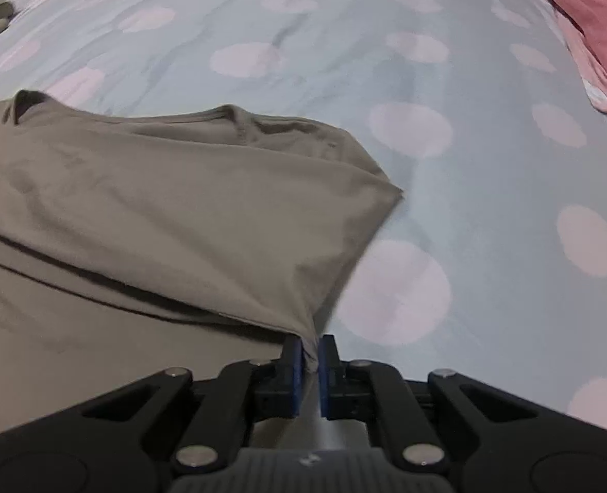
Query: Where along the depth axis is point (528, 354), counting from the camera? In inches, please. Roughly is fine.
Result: 8
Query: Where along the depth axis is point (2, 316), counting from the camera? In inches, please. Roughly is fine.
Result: 7
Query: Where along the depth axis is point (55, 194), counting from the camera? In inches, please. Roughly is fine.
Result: 9
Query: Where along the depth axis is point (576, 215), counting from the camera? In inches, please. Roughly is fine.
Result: 10
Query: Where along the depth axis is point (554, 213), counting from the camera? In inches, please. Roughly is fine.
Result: 10
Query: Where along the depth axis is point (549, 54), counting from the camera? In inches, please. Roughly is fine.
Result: 17
